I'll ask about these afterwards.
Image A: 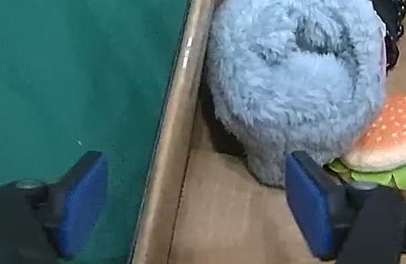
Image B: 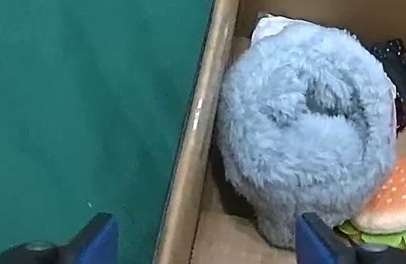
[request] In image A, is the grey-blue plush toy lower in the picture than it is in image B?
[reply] no
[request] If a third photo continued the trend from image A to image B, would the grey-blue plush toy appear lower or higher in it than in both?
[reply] lower
